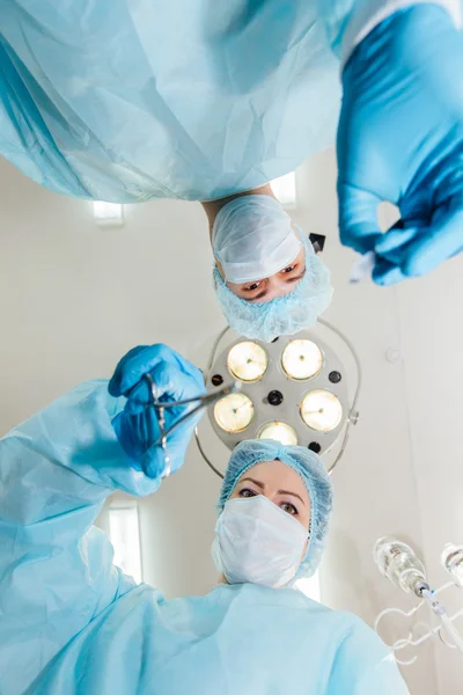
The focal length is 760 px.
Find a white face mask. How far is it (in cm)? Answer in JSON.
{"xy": [257, 542], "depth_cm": 106.7}
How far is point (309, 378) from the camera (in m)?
1.370
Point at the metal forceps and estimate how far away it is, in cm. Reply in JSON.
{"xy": [191, 412], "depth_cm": 83.6}
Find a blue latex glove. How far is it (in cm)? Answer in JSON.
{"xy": [142, 410], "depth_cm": 88.7}
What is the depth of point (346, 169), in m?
0.756
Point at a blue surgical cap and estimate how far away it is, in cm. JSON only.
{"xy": [307, 475], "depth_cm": 118.7}
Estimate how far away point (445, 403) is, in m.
1.435
